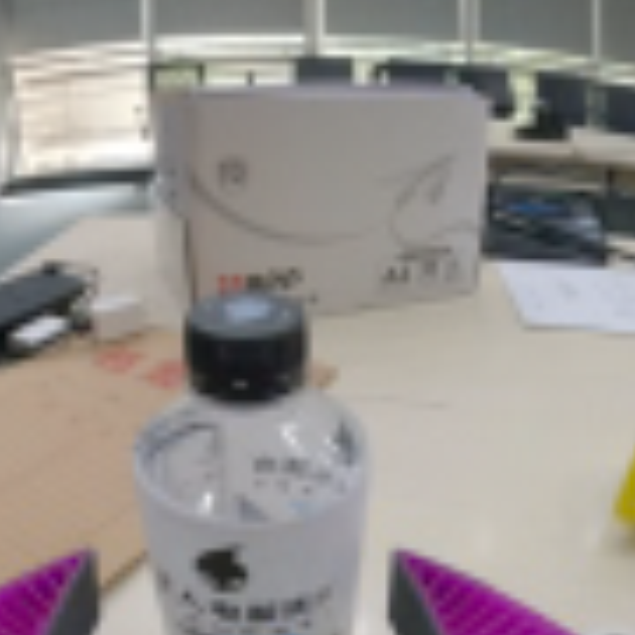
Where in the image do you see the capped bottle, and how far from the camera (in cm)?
column 250, row 532, 15 centimeters
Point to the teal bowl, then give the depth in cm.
No teal bowl in view
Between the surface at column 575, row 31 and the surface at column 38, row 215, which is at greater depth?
The surface at column 575, row 31
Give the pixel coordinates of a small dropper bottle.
Not found
